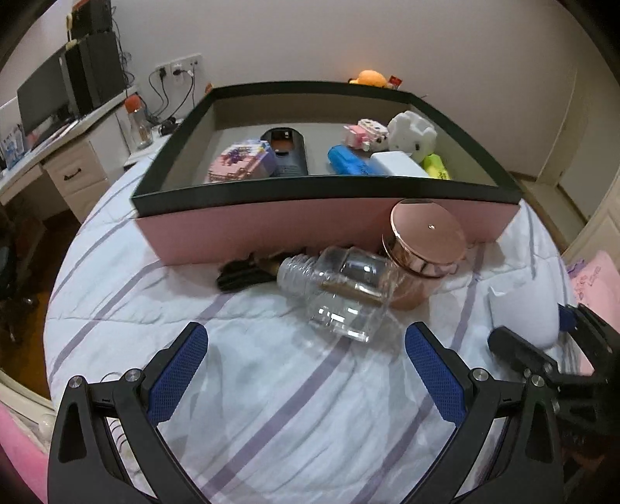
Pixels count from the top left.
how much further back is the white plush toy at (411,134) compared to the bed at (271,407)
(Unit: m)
0.091
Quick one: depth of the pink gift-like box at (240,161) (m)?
0.158
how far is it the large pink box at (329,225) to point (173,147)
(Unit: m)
0.136
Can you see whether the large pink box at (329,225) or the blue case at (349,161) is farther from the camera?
blue case
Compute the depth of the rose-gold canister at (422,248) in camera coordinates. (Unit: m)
0.099
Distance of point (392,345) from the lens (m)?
0.118
